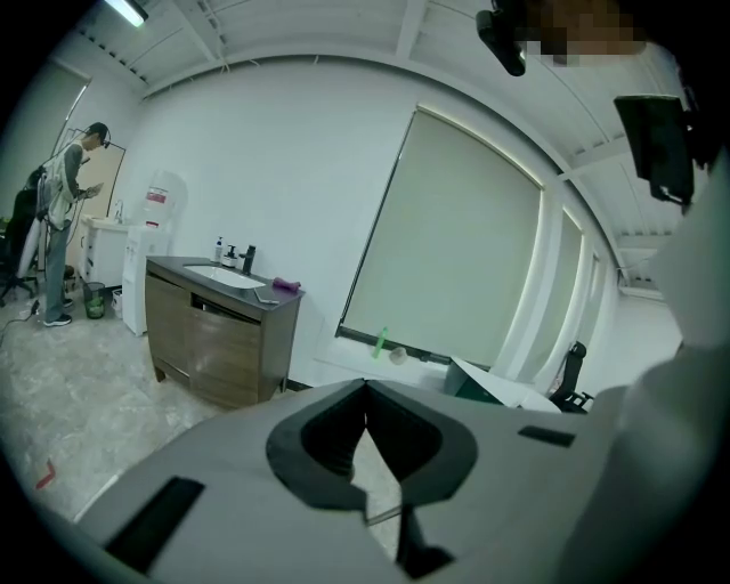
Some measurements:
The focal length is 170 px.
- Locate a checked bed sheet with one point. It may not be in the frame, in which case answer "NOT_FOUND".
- NOT_FOUND
